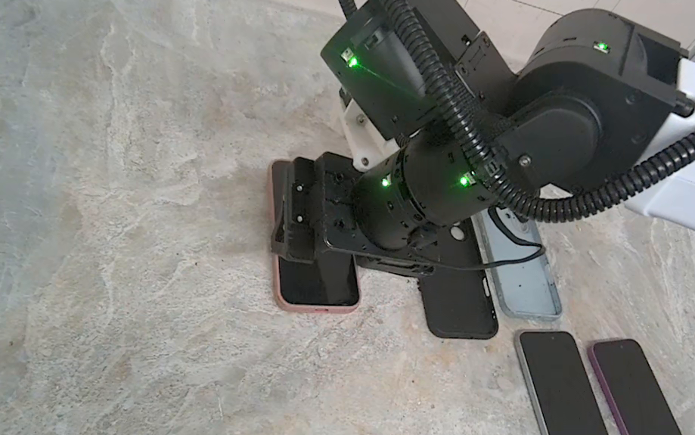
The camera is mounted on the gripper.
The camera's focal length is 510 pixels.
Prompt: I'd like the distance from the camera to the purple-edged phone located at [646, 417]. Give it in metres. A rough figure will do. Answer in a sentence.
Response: The purple-edged phone located at [646, 417] is at a depth of 0.47 metres.

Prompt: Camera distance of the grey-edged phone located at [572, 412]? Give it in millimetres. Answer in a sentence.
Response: The grey-edged phone located at [572, 412] sits 445 millimetres from the camera.

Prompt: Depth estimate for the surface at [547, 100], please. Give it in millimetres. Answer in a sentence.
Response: From the viewpoint of this photo, the surface at [547, 100] is 231 millimetres away.

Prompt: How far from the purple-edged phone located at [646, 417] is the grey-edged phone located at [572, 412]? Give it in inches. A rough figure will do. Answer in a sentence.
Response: The segment joining the grey-edged phone located at [572, 412] and the purple-edged phone located at [646, 417] has a length of 4 inches.

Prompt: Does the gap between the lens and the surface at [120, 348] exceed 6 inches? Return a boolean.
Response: True

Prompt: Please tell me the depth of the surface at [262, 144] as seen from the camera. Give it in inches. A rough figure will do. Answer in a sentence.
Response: The estimated depth of the surface at [262, 144] from the camera is 21 inches.

